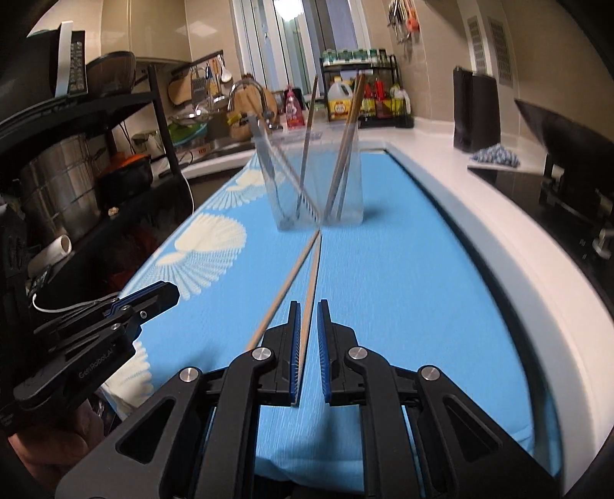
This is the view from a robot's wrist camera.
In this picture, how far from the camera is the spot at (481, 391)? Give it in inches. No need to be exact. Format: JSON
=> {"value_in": 5}
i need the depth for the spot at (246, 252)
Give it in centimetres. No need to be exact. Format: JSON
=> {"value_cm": 34}
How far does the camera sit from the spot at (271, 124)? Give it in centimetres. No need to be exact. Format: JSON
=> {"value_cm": 111}
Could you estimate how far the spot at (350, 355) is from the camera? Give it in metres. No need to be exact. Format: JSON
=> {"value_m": 0.08}
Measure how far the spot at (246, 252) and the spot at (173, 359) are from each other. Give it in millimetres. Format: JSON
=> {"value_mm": 188}
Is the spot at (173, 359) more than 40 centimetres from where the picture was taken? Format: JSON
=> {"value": false}
